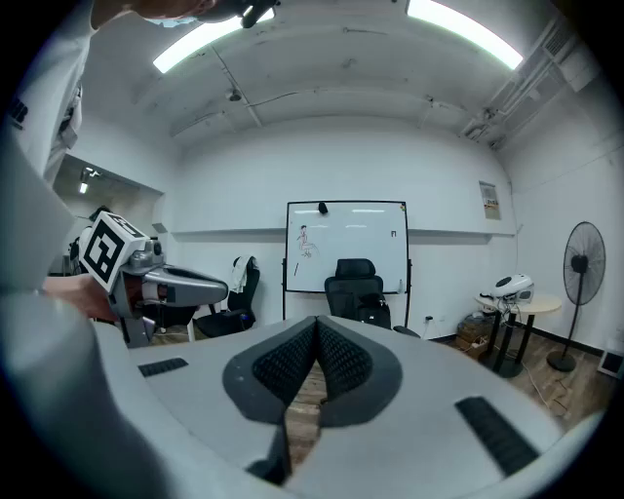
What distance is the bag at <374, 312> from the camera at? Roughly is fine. That's 93 cm.
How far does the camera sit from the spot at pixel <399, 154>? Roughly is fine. 154 cm or so.
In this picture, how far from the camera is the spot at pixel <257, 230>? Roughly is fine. It's about 172 cm away.
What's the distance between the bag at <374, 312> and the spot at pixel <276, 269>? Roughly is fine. Best guess: 122 cm.
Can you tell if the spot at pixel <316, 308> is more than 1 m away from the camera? yes
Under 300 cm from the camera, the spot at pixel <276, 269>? yes
